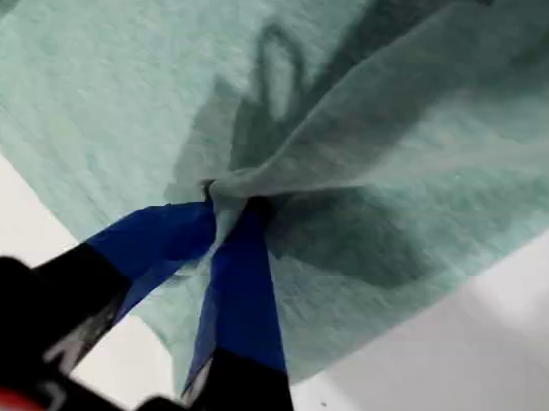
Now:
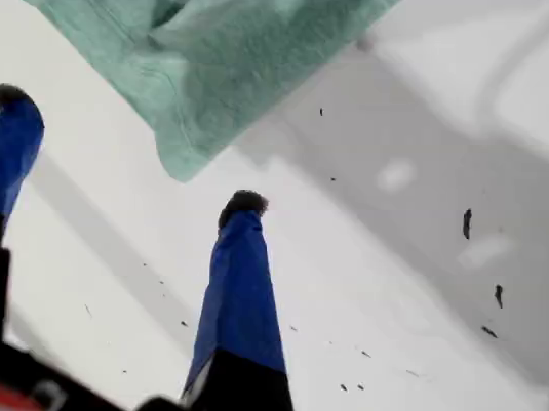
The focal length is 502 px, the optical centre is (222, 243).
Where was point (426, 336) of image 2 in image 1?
out of view
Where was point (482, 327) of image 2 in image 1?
out of view
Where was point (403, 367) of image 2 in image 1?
out of view
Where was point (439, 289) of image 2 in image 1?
out of view
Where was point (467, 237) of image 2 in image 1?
out of view
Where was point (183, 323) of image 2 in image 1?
out of view
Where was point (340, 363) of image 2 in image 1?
out of view
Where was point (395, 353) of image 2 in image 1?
out of view
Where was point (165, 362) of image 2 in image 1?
out of view
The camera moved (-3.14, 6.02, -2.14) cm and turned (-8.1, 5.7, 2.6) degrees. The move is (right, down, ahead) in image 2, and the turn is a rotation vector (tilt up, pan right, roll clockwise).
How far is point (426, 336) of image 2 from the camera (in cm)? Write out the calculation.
In image 1: out of view, so can't triangulate
Depth by eye ≈ 20.1 cm
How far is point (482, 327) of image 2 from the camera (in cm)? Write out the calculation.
In image 1: out of view, so can't triangulate
Depth by eye ≈ 18.7 cm
